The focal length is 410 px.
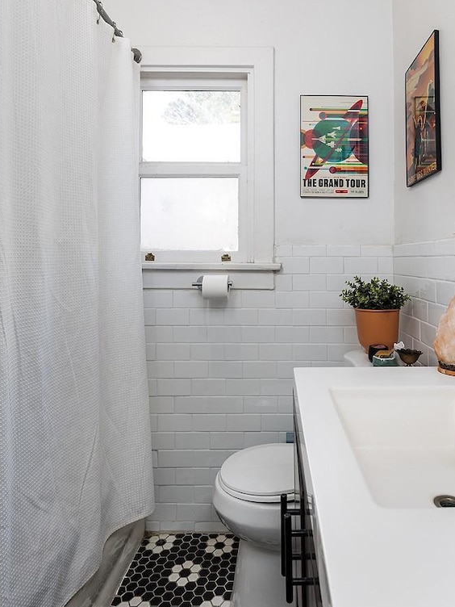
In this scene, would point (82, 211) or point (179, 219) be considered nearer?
point (82, 211)

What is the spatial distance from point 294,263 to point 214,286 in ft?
1.28

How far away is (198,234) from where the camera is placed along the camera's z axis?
1.96 meters

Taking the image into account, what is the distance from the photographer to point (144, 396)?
1592 mm

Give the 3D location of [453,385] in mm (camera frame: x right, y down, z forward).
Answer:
(563, 203, 1020)

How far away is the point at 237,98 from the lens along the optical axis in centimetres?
194

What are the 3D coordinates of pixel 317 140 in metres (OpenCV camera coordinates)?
(0.40, -0.73, 1.82)

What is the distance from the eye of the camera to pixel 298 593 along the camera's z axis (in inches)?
39.2

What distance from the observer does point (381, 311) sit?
1.60m

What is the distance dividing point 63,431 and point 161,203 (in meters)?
1.17

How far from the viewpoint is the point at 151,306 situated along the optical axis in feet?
6.26

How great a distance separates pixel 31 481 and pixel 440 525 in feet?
3.02

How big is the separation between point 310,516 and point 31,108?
1083 millimetres

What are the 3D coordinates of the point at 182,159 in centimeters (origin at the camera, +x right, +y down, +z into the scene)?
(-21, -69, 194)

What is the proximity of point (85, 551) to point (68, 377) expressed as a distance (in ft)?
1.73

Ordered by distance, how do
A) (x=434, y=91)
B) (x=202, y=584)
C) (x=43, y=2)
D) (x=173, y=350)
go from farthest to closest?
(x=173, y=350) → (x=202, y=584) → (x=434, y=91) → (x=43, y=2)

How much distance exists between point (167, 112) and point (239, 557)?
75.3 inches

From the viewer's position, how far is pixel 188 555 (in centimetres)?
177

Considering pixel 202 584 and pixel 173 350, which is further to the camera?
pixel 173 350

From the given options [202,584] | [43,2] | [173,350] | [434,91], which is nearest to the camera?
[43,2]

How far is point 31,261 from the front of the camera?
1032 mm

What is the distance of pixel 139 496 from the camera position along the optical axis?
5.07 ft

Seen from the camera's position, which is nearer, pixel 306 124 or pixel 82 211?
pixel 82 211
